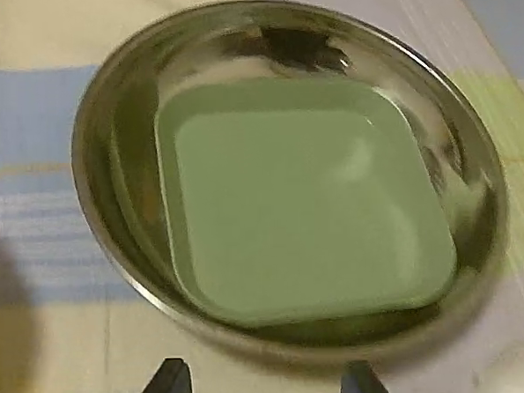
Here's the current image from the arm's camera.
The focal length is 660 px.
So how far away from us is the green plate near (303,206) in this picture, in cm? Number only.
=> 34.0
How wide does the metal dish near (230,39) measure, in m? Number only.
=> 0.214
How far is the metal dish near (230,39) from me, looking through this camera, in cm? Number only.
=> 35.2
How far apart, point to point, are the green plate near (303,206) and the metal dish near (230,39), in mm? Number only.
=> 101
